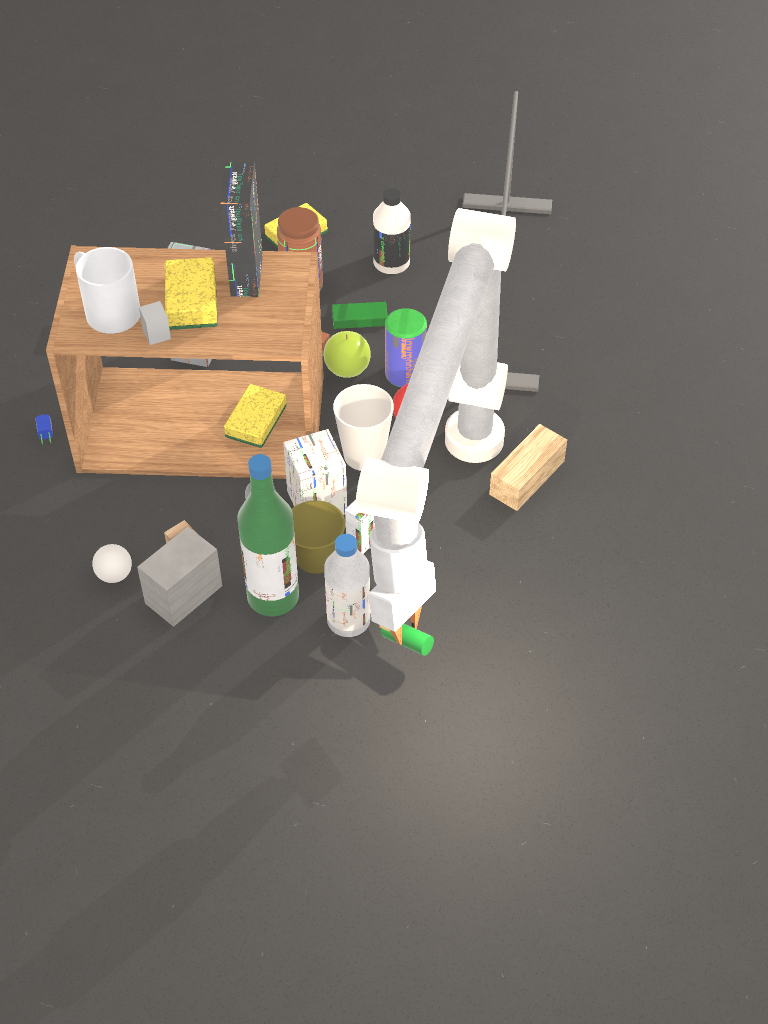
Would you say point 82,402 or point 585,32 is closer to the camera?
point 82,402

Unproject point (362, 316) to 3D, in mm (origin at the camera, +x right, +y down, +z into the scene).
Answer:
(-36, -328, 2573)

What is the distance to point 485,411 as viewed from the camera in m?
2.337

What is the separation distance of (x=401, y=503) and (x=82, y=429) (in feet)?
2.319

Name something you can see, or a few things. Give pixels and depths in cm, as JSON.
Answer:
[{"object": "block", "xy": [528, 467], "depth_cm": 232.9}, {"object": "can", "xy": [403, 344], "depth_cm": 241.8}]

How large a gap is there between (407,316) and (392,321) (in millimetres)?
26

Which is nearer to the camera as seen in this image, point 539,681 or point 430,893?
point 430,893

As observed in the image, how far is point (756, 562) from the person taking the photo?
228.2cm

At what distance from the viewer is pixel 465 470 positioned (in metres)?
2.393

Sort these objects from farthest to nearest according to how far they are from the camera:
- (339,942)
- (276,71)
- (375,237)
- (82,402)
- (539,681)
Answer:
(276,71) > (375,237) > (82,402) > (539,681) > (339,942)

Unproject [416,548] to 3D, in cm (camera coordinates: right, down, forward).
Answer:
(4.1, 4.6, 194.5)

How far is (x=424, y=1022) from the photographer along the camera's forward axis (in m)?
1.858

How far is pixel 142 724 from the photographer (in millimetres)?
2114

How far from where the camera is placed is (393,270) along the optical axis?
2660mm

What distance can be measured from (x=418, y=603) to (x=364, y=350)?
0.590 m

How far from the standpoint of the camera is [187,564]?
7.112ft

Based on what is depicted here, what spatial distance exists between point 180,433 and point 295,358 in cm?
33.8

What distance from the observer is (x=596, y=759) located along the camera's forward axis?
2079mm
